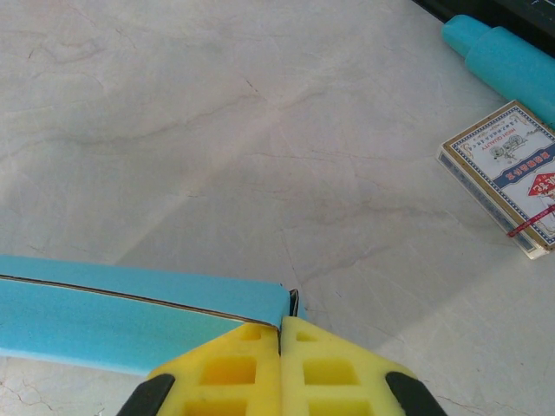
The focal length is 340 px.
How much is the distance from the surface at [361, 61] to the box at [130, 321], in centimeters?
Around 27.4 cm.

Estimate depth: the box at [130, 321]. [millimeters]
95 mm.

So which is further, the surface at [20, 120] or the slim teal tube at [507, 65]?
That would be the surface at [20, 120].

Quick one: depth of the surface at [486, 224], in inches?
Roughly 8.6 in.

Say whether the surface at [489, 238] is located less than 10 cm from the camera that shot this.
No.

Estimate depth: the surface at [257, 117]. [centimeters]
Maybe 29.1 cm.

